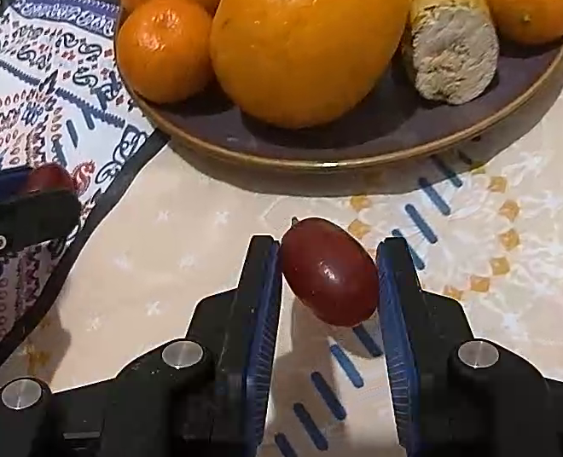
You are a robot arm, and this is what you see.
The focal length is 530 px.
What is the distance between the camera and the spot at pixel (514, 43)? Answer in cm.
16.6 cm

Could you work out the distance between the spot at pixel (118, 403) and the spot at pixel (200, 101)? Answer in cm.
13.2 cm

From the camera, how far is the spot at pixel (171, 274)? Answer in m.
0.169 m

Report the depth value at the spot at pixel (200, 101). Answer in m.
0.184 m

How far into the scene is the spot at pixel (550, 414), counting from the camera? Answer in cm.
6.6 cm

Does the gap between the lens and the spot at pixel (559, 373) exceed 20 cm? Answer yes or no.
no

